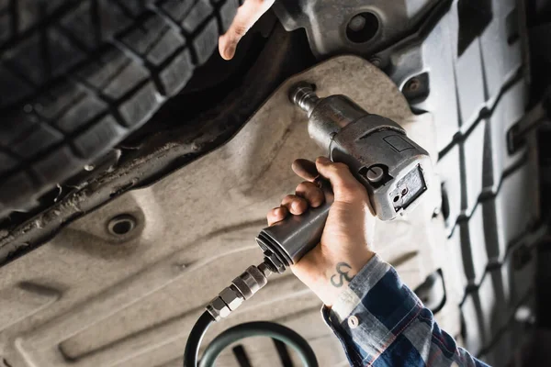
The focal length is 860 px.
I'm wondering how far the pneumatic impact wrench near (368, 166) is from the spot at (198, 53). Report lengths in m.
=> 0.215 metres
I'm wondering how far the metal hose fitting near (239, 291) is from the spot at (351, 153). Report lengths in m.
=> 0.179 metres
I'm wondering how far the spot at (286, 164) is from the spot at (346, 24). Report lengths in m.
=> 0.168 metres
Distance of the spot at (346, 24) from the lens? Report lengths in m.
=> 0.908 metres
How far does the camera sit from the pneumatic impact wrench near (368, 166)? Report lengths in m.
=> 0.830 metres
